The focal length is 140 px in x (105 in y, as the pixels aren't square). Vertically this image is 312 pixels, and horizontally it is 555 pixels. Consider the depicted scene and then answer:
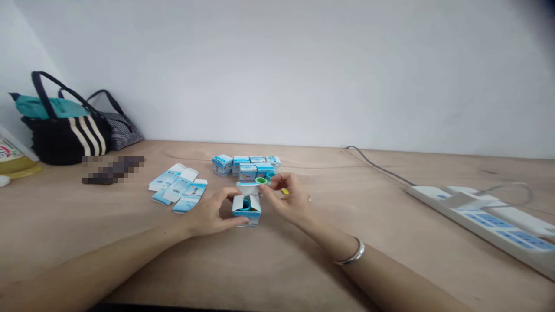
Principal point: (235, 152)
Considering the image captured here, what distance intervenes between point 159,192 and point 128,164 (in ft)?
0.870

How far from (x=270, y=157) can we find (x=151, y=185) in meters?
0.339

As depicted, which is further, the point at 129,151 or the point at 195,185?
the point at 129,151

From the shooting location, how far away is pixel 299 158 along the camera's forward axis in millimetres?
557

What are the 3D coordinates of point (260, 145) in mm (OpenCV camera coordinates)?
(131, -49, 713)

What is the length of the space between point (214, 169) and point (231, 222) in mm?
219

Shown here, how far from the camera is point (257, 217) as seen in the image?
0.826 feet

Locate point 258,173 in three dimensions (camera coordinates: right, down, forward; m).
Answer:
(0.060, 0.073, 0.364)

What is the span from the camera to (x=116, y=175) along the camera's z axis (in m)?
0.460

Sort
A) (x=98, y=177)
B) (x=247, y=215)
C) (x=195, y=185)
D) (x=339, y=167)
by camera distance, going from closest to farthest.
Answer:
(x=247, y=215) → (x=195, y=185) → (x=98, y=177) → (x=339, y=167)

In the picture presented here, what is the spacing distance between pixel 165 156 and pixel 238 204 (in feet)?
1.372

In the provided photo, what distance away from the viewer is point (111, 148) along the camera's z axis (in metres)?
0.546

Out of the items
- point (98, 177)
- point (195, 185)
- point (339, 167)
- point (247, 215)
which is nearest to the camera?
point (247, 215)

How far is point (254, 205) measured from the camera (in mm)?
247

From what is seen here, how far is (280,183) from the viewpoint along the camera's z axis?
0.885 ft

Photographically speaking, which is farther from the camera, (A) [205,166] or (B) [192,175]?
(A) [205,166]

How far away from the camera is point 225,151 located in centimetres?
59.1

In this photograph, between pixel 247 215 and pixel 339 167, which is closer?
pixel 247 215

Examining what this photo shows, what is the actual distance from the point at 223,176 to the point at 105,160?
383mm

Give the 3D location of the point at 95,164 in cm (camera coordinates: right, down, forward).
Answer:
(-42.6, 4.8, 42.3)

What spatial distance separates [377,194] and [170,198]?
1.780ft

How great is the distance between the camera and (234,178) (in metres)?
0.417

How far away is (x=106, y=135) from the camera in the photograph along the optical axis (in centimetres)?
52.2
